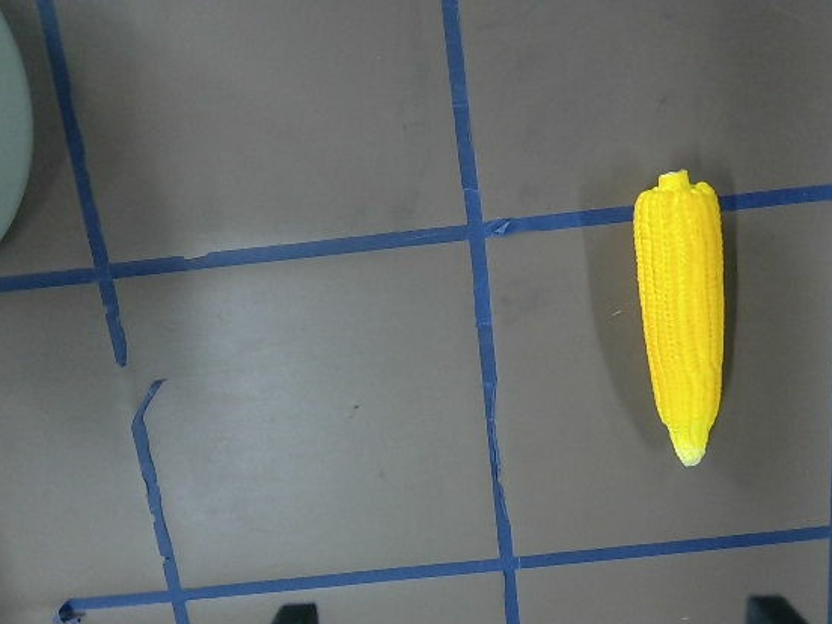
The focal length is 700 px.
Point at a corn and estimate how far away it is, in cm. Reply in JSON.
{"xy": [679, 244], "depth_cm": 40.6}
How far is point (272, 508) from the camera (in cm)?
49.8
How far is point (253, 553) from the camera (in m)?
0.507
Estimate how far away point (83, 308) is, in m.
0.461
